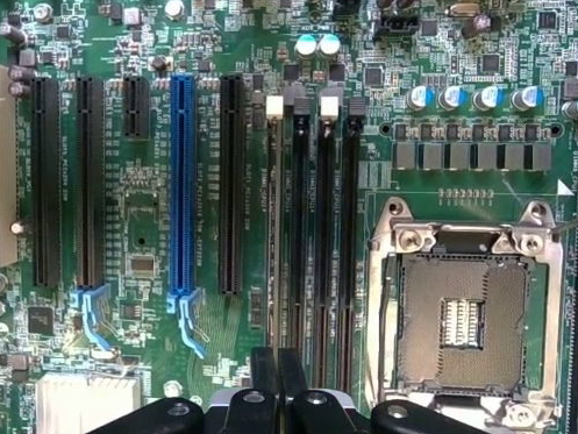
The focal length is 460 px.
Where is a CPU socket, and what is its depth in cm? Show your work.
Location: (461, 312)
Edge pixels: (365, 322), (559, 328)
Apparent size = √((559 − 365)² + (328 − 322)²) = 194 px
Physical size ≈ 7.8 cm
Depth = focal length × physical size ÷ apparent size = 460 × 7.8 ÷ 194 = 18.5 cm
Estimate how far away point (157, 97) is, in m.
0.198
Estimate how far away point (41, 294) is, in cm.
20.7
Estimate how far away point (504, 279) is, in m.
0.185
